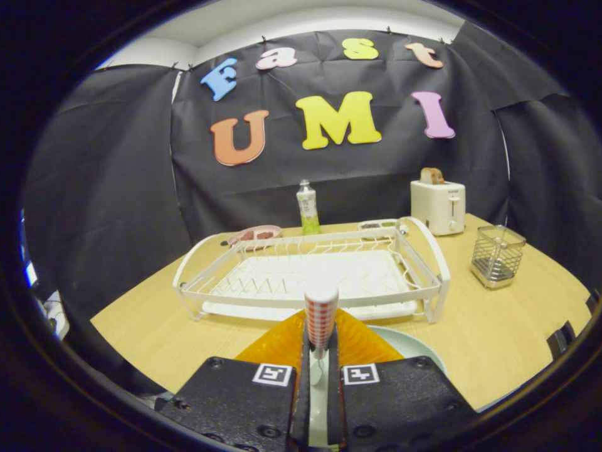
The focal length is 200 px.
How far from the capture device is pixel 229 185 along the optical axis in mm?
892

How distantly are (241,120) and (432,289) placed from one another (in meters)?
1.008

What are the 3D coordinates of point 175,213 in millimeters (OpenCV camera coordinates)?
(-677, -82, 927)

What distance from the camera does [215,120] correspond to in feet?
2.699

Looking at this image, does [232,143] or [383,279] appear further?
[232,143]

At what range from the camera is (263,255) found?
548mm

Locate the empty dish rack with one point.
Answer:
[316, 276]

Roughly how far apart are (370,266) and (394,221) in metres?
0.341

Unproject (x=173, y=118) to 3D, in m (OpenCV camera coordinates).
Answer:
(-0.790, -0.731, 0.846)

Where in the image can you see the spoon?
[320,317]

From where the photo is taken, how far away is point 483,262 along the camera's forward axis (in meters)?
0.252

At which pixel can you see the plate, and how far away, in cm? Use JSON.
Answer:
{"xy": [411, 346], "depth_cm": 16.7}

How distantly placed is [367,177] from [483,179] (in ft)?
2.048

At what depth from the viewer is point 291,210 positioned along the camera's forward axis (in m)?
0.874

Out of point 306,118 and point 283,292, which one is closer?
point 283,292

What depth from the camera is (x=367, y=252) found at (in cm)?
47.0

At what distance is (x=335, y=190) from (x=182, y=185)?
792 mm

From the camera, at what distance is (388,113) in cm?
69.8

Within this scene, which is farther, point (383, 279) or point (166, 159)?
point (166, 159)

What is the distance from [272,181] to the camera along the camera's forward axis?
85.7 centimetres
